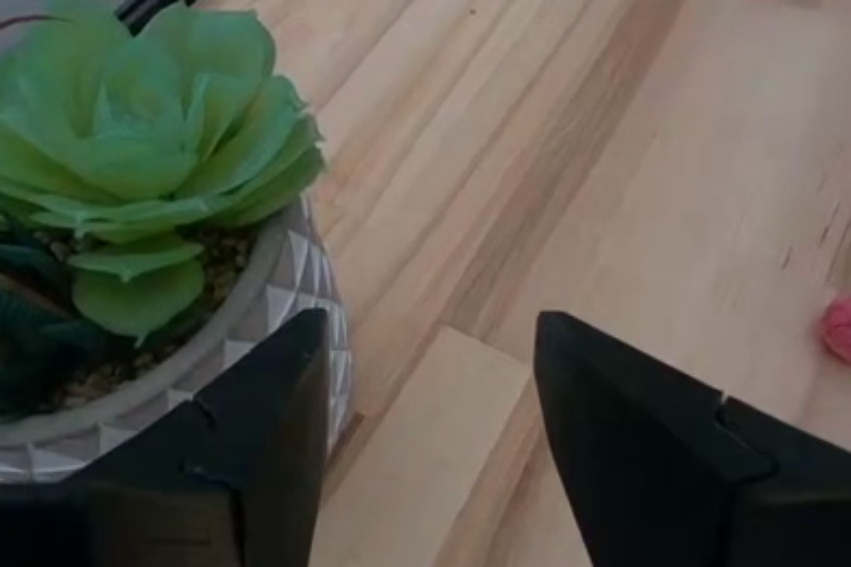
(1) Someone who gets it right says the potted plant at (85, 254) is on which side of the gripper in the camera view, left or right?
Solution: Left
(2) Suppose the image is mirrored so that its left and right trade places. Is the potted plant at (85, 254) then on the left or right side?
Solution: Right
